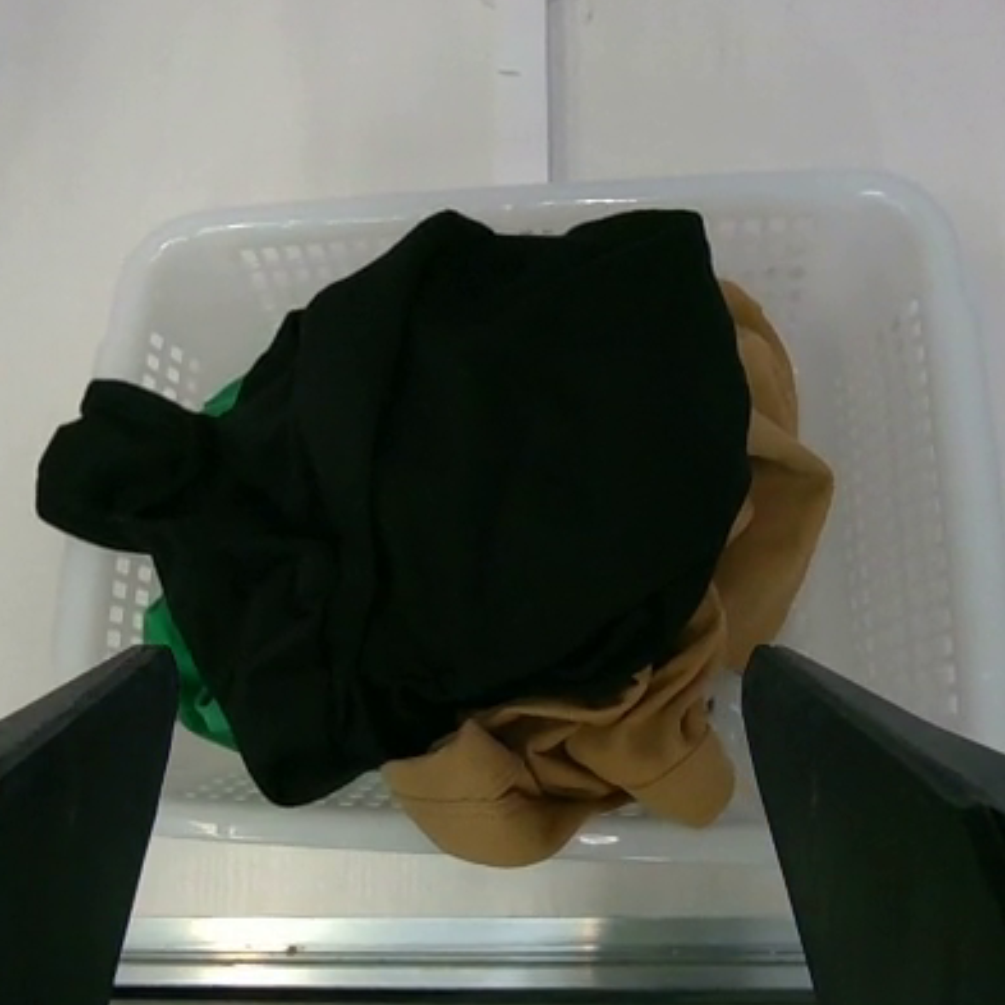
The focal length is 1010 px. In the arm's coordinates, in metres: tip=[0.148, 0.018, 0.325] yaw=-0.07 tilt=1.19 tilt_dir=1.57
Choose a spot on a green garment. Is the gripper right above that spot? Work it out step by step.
Green garment: pixel (198, 707)
Going straight down, the gripper lands at: (565, 773)
Gap right in the picture ≈ -0.150 m
Gap up in the picture ≈ 0.032 m
Picture right, in the arm's axes = (cos(yaw), sin(yaw)) = (cos(-0.07), sin(-0.07)) = (0.998, -0.070)
Picture up, in the arm's axes = (-sin(yaw), cos(yaw)) = (0.070, 0.998)
Move = gap right · picture right + gap up · picture up = -0.150 · (0.998, -0.070) + 0.032 · (0.070, 0.998) = (-0.147, 0.042) m
Goal = tip + move = (0.148, 0.018) + (-0.147, 0.042) = (0.001, 0.060) m
Length of the move = √((-0.147)² + 0.042²) = 0.153 m
Lined up (within 0.02 m)? 0.153 ≥ 0.02, so no
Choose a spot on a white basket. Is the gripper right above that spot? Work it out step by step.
White basket: pixel (847, 257)
Going straight down, the gripper lands at: (565, 773)
Gap right in the picture ≈ 0.122 m
Gap up in the picture ≈ 0.207 m
Picture right, in the arm's axes = (cos(yaw), sin(yaw)) = (cos(-0.07), sin(-0.07)) = (0.998, -0.070)
Picture up, in the arm's axes = (-sin(yaw), cos(yaw)) = (0.070, 0.998)
Move = gap right · picture right + gap up · picture up = 0.122 · (0.998, -0.070) + 0.207 · (0.070, 0.998) = (0.136, 0.198) m
Goal = tip + move = (0.148, 0.018) + (0.136, 0.198) = (0.284, 0.216) m
Length of the move = √(0.136² + 0.198²) = 0.240 m
Lined up (within 0.02 m)? 0.240 ≥ 0.02, so no
